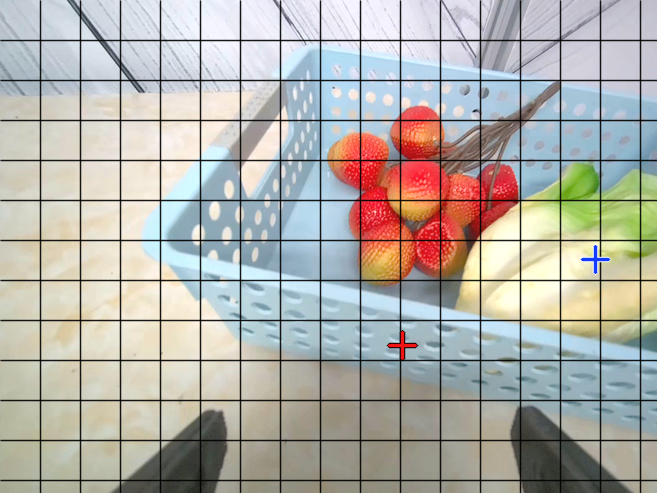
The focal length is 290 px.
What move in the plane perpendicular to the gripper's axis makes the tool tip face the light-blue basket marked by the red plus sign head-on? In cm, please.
1.4cm right and 0.2cm up.
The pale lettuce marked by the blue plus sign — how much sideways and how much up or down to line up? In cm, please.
10.6cm right and 2.2cm up.
